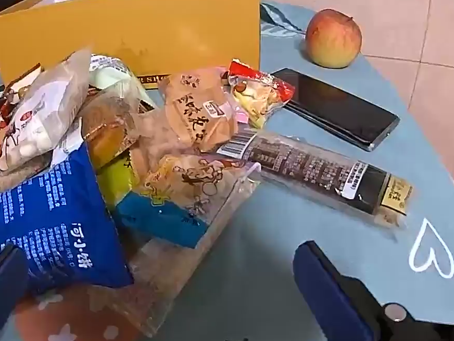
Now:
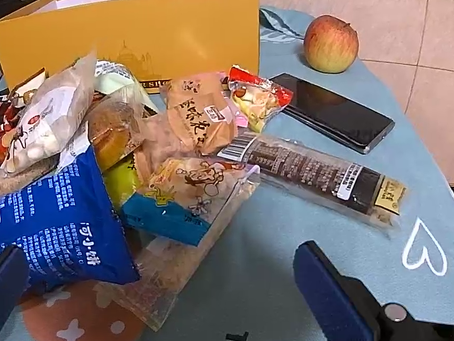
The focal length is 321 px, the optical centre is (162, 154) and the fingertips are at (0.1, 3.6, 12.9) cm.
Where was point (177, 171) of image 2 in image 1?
[174, 169]
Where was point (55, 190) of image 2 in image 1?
[46, 188]
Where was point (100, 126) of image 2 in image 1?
[94, 122]
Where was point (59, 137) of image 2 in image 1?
[51, 134]
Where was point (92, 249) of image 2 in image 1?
[84, 251]
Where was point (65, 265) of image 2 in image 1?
[56, 267]
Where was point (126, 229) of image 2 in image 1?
[120, 230]
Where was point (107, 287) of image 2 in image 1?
[100, 290]
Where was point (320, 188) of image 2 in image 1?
[324, 187]
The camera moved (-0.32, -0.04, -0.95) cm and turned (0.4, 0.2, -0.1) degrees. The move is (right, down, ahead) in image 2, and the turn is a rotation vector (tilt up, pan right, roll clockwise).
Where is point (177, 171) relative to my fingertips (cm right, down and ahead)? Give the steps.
In image 1: (174, 169)
Lens distortion: small
With the camera's turn undone = (174, 169) rotated by (-0.4, -0.2, 0.1) degrees = (173, 171)
Disparity in x = 173 − 177 = -4 px, too small to triangulate
Depth ≈ 21.1 cm
Right of the camera = (x − centre x) × depth / focal length = (177 − 162) × 21.1 / 321 = 1.0 cm
Down from the camera = (y − centre y) × depth / focal length = (171 − 154) × 21.1 / 321 = 1.1 cm
From the fingertips = (right, down, depth) − fingertips = (1.0, 1.1, 21.1) − (0.1, 3.6, 12.9) = (0.9, -2.5, 8.2) cm
Between the fingers? no
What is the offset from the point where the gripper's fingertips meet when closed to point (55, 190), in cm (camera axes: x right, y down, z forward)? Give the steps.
In image 1: (46, 188)
Lens distortion: too large to triangulate
Depth ≈ 18.7 cm
Right of the camera ≈ -6.5 cm
Down from the camera ≈ 2.1 cm
From the fingertips = (right, down, depth) − fingertips = (-6.5, 2.1, 18.7) − (0.1, 3.6, 12.9) = (-6.6, -1.5, 5.8) cm
Between the fingers? no
